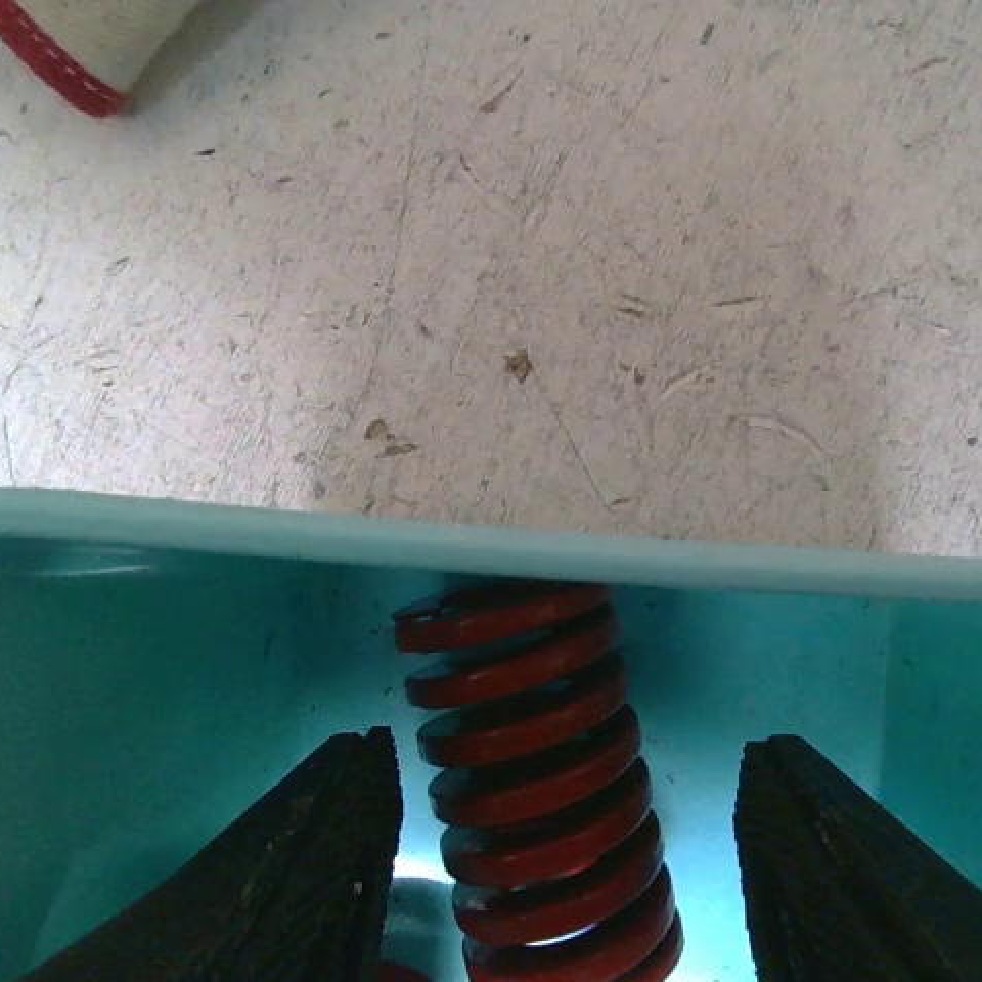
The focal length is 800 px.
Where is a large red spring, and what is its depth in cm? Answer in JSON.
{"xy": [551, 843], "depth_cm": 9.5}
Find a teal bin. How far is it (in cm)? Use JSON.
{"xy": [123, 663], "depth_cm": 8.1}
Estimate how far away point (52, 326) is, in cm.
12.4
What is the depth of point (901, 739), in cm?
12.2
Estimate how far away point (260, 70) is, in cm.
12.4
